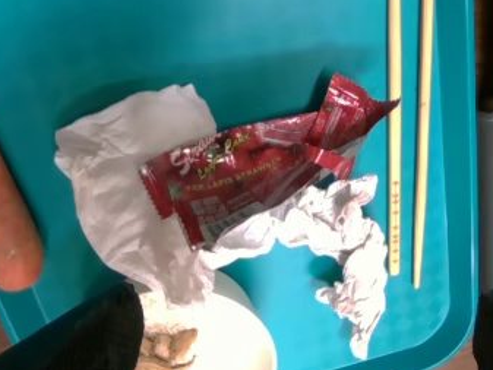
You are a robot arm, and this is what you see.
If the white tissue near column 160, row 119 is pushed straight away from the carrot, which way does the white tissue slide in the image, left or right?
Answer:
right
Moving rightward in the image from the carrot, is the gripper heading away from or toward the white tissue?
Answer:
toward
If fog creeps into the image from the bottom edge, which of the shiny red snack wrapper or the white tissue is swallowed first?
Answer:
the shiny red snack wrapper
